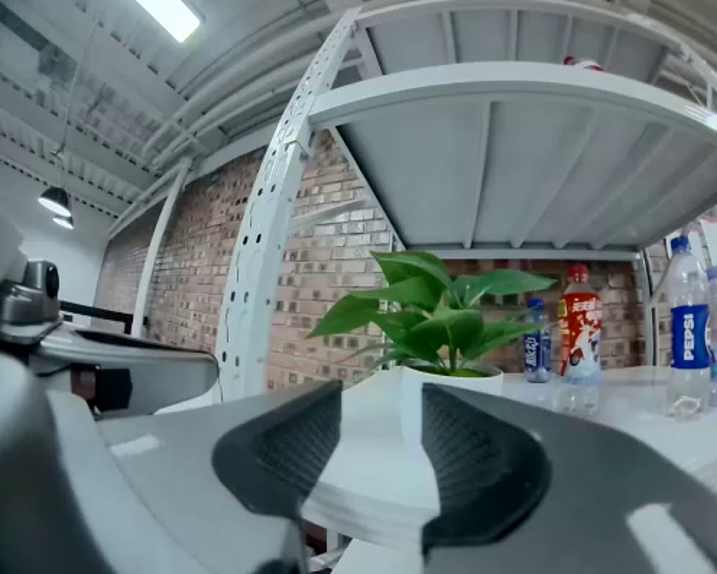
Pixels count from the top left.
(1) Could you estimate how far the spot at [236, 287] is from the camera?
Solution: 20.6 cm
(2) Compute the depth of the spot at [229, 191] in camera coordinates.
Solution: 141.6 cm
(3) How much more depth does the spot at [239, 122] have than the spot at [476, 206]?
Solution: 135.7 cm
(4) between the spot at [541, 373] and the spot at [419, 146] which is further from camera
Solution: The spot at [541, 373]
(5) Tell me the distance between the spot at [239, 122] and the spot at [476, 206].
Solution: 250.4 cm
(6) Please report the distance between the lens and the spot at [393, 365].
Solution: 68.7 cm
